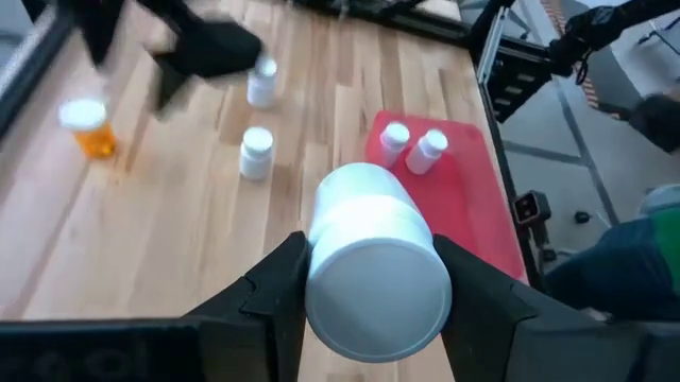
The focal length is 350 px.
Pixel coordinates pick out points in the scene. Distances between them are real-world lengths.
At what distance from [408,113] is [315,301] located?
592mm

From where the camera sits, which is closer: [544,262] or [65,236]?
[65,236]

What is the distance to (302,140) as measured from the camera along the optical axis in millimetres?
535

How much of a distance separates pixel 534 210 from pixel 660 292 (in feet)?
1.77

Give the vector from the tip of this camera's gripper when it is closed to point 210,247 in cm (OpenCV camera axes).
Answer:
(-17.0, 4.6, 30.8)

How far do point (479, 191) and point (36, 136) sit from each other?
0.61 m

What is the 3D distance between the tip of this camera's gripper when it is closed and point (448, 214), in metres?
0.47

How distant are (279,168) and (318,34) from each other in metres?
0.32

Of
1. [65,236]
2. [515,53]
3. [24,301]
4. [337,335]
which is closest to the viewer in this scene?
[337,335]

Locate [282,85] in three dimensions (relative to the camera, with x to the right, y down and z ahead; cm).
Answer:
(-10.1, -18.3, 57.8)

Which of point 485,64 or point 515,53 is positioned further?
point 515,53

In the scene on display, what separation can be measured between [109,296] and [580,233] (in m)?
2.20

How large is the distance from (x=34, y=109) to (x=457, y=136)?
23.19 inches

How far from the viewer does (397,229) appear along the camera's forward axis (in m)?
0.08

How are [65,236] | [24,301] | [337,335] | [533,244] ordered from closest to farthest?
[337,335], [24,301], [65,236], [533,244]

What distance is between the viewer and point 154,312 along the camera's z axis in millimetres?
368

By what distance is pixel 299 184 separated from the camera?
1.629 ft

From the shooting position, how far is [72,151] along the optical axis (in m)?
0.42

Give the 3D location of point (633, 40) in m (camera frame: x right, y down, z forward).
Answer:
(2.635, -1.387, 3.078)

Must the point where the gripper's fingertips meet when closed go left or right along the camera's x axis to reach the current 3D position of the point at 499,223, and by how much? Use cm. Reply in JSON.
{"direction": "right", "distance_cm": 21.9}

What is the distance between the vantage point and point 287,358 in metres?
0.08

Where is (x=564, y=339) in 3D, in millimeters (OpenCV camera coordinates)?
(33, 21, 50)

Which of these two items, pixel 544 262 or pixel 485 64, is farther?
pixel 485 64

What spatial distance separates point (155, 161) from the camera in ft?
1.48

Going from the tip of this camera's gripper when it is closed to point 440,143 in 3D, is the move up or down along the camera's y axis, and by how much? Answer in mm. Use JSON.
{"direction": "up", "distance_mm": 94}

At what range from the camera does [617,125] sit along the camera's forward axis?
8.403ft

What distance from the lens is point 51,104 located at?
445mm
